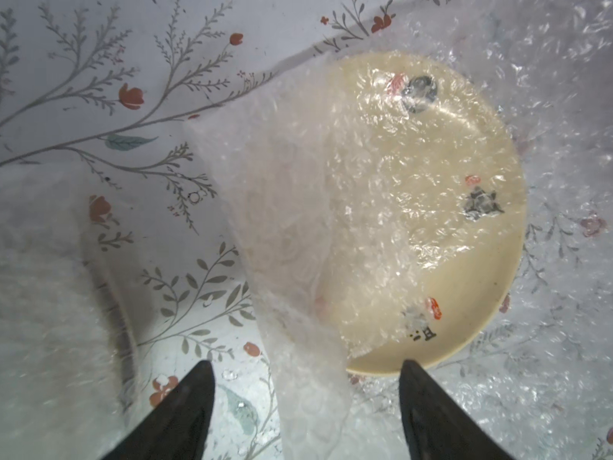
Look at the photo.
The distance between the lens and the point at [391, 178] is 14.0 centimeters.
Taking depth into account, the point at [573, 165] and the point at [391, 178] are 11.8 centimeters apart.
The point at [450, 294] has a depth from the camera of 14.8 centimeters.
Looking through the camera, the point at [65, 50] is about 12.2 centimeters away.
Of the point at [84, 222] and the point at [573, 165], the one in front from the camera's view is the point at [84, 222].
The 3D distance between the point at [84, 222] and the point at [65, 50] comes to 7.6 centimeters.
